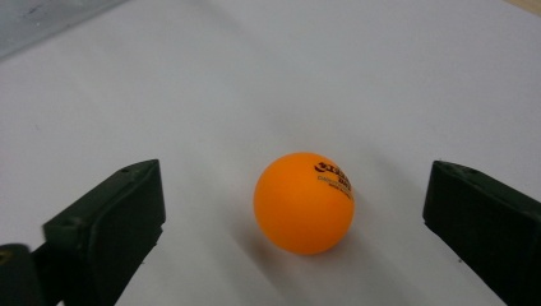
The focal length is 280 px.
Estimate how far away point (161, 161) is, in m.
0.143
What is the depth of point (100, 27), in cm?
19.0
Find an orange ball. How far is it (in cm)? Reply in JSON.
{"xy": [303, 195], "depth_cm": 9.6}
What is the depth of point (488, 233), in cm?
7.0
